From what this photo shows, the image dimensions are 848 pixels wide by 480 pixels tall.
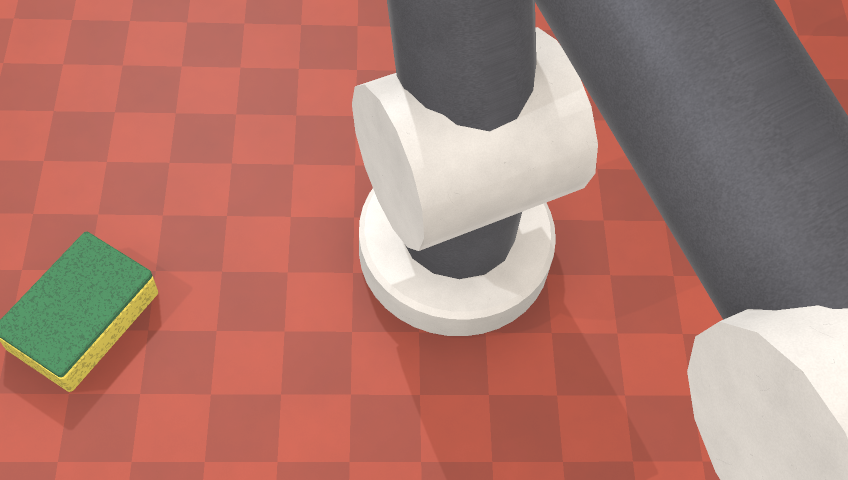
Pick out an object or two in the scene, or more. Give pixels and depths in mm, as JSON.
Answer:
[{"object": "sponge", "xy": [77, 310], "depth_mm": 714}]

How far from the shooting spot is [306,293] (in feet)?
2.510

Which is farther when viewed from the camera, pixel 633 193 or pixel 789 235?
pixel 633 193

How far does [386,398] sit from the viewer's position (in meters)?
0.727

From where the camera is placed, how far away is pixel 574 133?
62.9 centimetres

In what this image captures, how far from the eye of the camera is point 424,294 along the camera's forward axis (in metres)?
0.730

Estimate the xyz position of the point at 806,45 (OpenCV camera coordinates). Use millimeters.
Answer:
(331, -168, 911)

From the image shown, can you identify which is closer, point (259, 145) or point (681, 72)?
point (681, 72)

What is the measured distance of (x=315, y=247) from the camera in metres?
0.785

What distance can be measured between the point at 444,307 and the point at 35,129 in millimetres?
359

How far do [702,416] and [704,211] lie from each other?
0.094 metres

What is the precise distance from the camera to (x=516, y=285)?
0.737 metres

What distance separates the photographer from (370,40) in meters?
0.889

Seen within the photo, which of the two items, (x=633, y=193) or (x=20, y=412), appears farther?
(x=633, y=193)

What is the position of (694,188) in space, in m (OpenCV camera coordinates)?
(0.105, -0.020, 0.410)

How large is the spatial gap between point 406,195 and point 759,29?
0.880 feet

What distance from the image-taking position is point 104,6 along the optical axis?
0.893m

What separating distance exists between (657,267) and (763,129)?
40.3 centimetres
